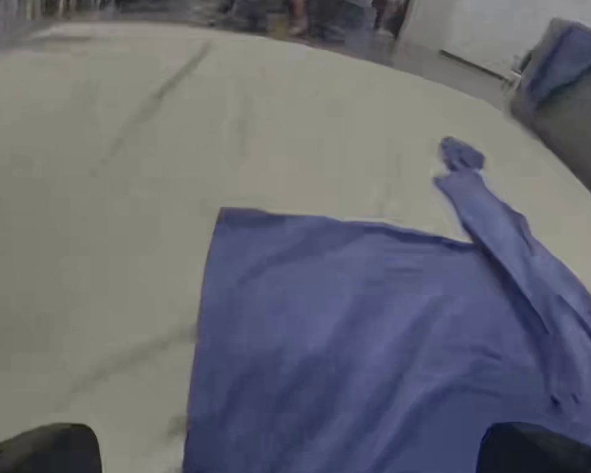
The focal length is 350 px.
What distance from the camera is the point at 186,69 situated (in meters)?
0.86

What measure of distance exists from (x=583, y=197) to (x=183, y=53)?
53.66 inches

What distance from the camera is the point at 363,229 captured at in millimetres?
473

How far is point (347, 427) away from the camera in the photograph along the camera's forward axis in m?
0.26

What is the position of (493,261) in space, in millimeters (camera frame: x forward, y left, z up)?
(487, -308, -35)

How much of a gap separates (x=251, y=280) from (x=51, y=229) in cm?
25.2

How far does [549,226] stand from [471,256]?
1.117 feet

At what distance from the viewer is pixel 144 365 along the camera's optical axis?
268mm

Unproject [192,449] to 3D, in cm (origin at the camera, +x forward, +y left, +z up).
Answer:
(22.5, 7.8, -16.2)

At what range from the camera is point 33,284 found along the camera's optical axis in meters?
0.29

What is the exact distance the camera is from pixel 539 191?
0.78m

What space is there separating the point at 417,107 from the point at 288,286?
900 millimetres

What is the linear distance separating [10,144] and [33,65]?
54.9cm

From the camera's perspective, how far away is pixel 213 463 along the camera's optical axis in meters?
0.22

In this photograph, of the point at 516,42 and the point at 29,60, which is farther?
the point at 516,42

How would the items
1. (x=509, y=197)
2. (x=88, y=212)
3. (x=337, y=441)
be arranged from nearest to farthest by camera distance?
(x=337, y=441), (x=88, y=212), (x=509, y=197)

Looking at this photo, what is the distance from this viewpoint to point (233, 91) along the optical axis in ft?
2.55

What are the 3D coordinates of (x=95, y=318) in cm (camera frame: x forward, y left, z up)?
(28.7, 18.8, -7.5)

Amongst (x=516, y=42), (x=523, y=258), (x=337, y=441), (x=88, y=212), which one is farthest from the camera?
(x=516, y=42)

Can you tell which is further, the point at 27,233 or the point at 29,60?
the point at 29,60

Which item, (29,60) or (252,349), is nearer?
(252,349)

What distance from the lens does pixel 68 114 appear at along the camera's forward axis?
1.854 ft

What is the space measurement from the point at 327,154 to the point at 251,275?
326 mm
